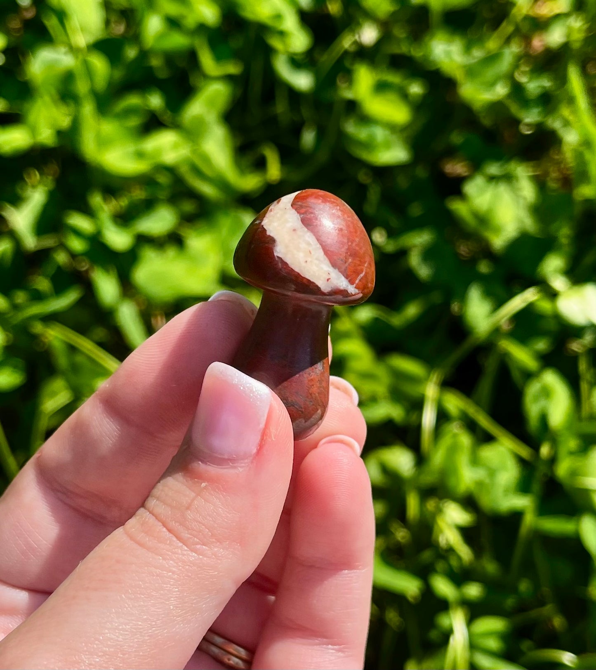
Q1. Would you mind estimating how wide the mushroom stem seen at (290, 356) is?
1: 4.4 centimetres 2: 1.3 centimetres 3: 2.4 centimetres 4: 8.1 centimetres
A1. 2

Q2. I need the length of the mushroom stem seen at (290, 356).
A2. 2.1 centimetres

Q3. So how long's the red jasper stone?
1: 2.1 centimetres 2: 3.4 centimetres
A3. 2

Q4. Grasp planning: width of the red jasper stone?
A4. 1.8 centimetres

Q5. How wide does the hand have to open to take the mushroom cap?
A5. 1.8 centimetres

